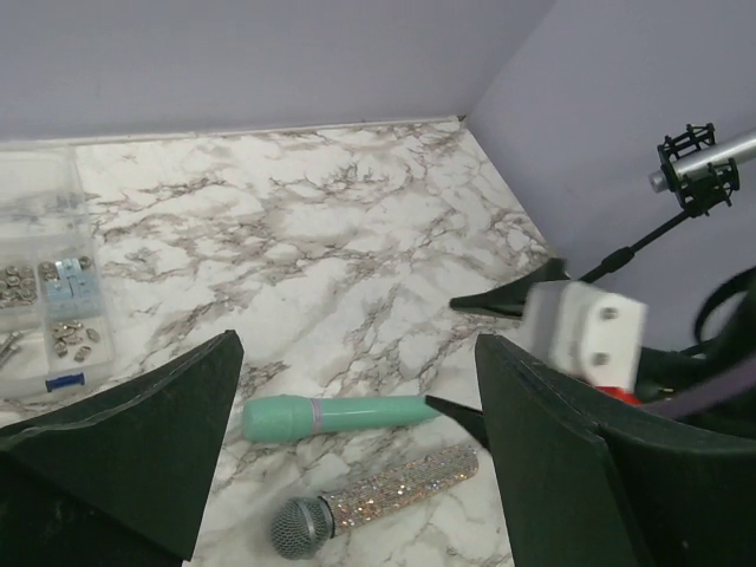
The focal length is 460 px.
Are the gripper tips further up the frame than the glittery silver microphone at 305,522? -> yes
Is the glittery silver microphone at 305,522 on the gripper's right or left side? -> left
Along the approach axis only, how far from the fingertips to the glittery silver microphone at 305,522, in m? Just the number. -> 0.017
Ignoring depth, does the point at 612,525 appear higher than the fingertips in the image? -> no
